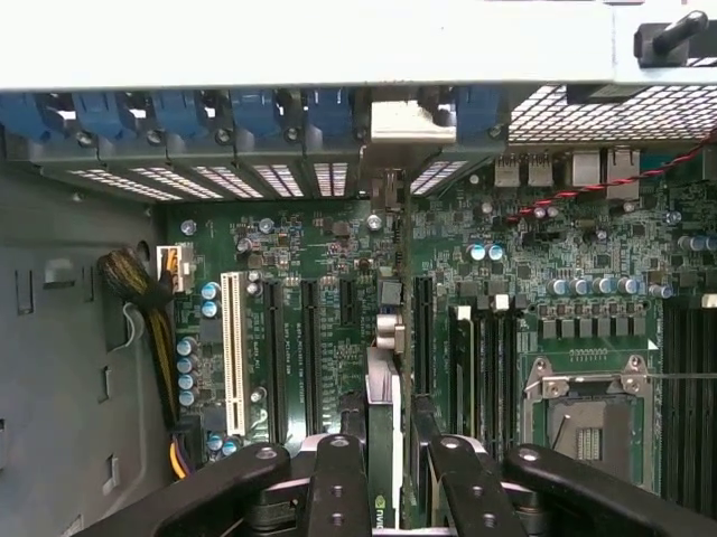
(1) Can you tell if the CPU socket near (588, 420) is more than 30 centimetres away from the camera?
(A) Yes
(B) No
Solution: (B)
(2) Can you tell if the point at (437, 92) is more than 25 centimetres away from the camera?
(A) No
(B) Yes
Solution: (A)
(3) Can you tell if the point at (124, 484) is more than 9.2 centimetres away from the camera?
(A) No
(B) Yes
Solution: (B)
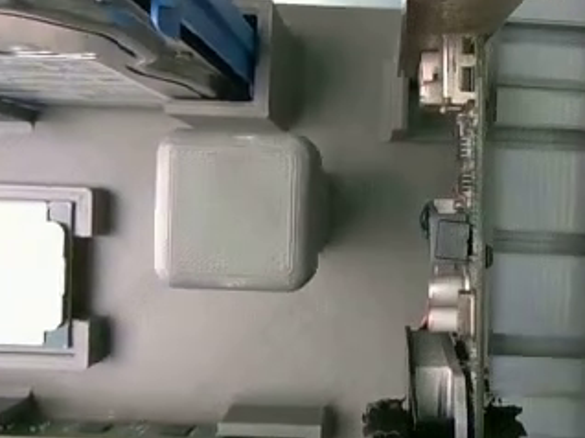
(4) Can you tell if the gpu near (462, 230) is more than 9 centimetres away from the camera?
(A) No
(B) Yes
Solution: (B)
(5) Can you tell if the point at (24, 0) is more than 20 centimetres away from the camera?
(A) No
(B) Yes
Solution: (A)
(6) Can you tell if the point at (149, 435) is more than 10 centimetres away from the camera?
(A) No
(B) Yes
Solution: (B)
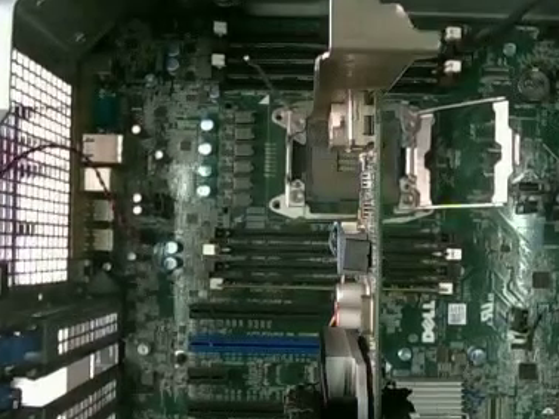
(7) Can you tell if the processor socket near (410, 166) is more than 14 centimetres away from the camera?
(A) No
(B) Yes
Solution: (B)
(8) Can you tell if the gpu near (349, 364) is more than 7 centimetres away from the camera?
(A) No
(B) Yes
Solution: (B)
(9) Can you tell if the point at (181, 378) is more than 50 centimetres away from the camera?
(A) No
(B) Yes
Solution: (A)
